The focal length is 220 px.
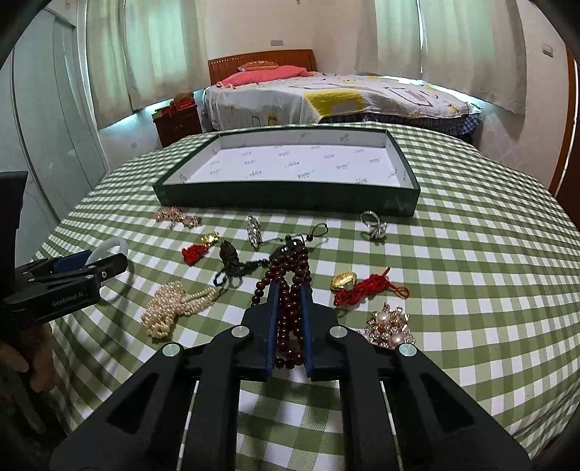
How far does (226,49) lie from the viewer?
1.84 meters

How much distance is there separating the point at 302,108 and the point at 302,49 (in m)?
2.56

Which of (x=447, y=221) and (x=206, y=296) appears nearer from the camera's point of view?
(x=206, y=296)

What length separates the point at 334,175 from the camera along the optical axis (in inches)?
11.47

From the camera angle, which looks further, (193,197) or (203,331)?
(193,197)

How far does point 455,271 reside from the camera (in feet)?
0.51

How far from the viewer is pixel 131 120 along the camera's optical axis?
1767mm

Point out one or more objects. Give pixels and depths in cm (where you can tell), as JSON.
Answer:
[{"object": "gold-and-red charm", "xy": [198, 248], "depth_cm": 20.1}, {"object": "dark green tray", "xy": [290, 198], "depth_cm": 23.3}, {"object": "gold chain", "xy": [178, 217]}, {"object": "ring", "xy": [373, 225]}, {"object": "pearl brooch", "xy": [390, 324], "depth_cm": 12.2}, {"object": "dark red bead bracelet", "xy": [288, 315]}]

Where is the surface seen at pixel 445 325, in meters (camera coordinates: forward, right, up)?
(0.124, 0.113, -0.067)

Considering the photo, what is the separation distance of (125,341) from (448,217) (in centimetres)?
34.7

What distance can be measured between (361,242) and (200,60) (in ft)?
8.45

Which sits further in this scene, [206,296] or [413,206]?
[413,206]

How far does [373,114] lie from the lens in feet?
2.22

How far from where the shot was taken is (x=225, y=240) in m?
0.22

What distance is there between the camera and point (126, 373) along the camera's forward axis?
113mm

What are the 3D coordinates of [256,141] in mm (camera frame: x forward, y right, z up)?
(404, -64, 179)

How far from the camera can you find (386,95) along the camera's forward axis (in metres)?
0.73

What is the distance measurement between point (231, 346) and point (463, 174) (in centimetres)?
40.7
